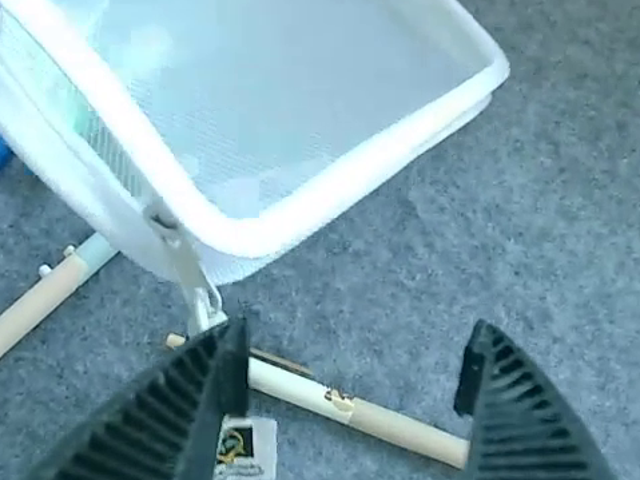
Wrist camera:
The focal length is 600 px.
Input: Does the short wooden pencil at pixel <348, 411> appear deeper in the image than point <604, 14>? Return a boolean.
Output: False
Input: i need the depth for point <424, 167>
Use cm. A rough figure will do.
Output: 28 cm
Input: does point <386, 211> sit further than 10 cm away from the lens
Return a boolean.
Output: True
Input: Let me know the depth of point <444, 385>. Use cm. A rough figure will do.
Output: 25 cm
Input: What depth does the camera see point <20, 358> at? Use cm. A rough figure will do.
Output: 24 cm
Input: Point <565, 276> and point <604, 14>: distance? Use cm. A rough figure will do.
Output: 15 cm
